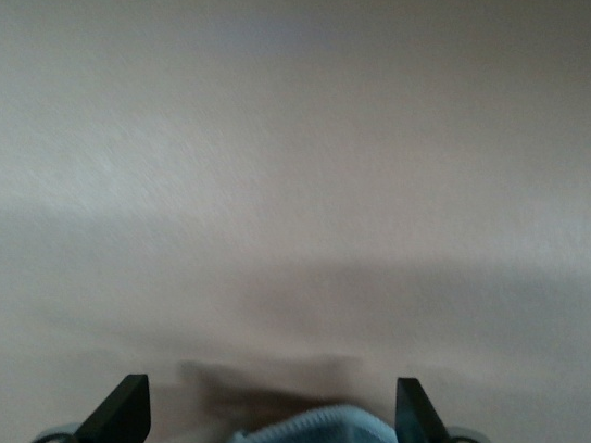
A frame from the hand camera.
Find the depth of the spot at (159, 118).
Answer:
Roughly 0.18 m.
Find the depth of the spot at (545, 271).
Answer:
Roughly 0.17 m.
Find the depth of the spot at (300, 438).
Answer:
Roughly 0.16 m.
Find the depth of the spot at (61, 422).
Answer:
Roughly 0.18 m.
